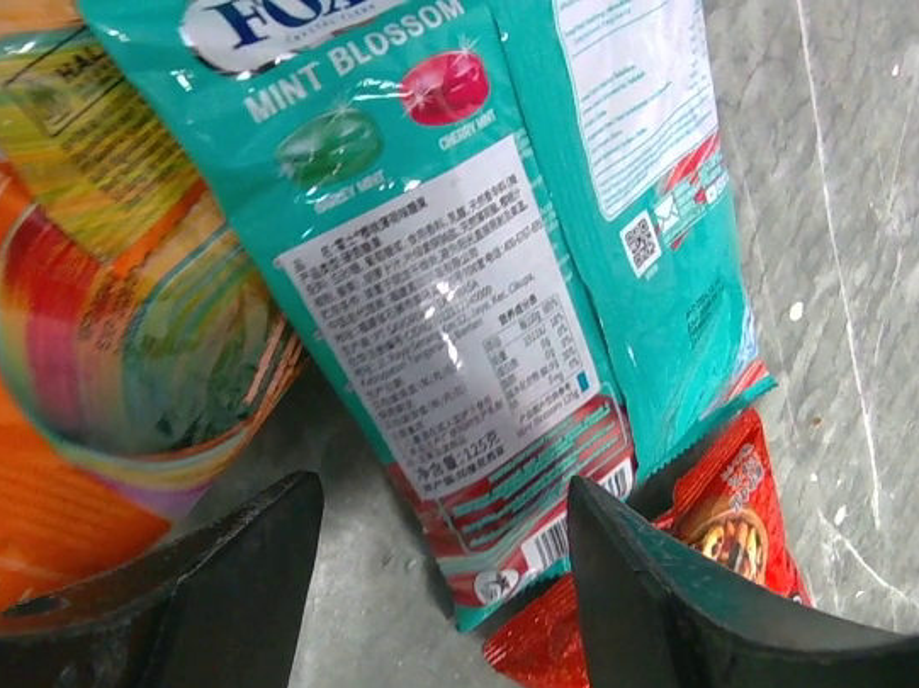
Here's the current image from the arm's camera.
> How far should I advance the hand so its fingertips are level with the small red pack at pixel (726, 513)?
roughly 2.5 centimetres
> Is the orange pack at pixel (99, 389) left or right of the gripper, and by how much?
5.8 centimetres left
> Do you need to move left to be aligned with the small red pack at pixel (726, 513)? Reply YES or NO.
NO
